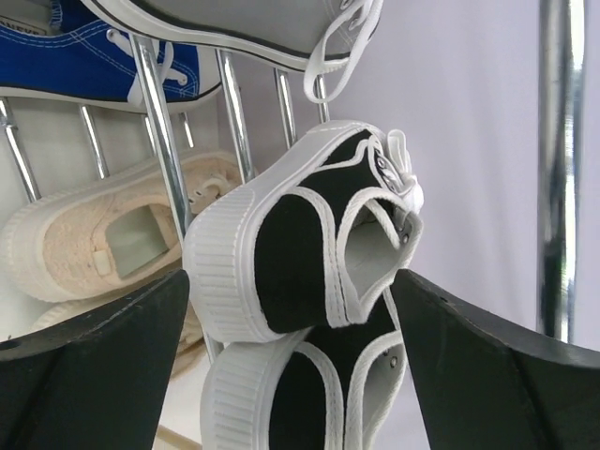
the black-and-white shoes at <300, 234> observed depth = 0.169 m
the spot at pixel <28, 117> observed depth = 0.285 m
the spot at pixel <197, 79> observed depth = 0.344 m
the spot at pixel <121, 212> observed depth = 0.244 m
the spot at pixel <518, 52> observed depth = 0.287 m
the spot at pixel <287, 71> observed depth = 0.255 m
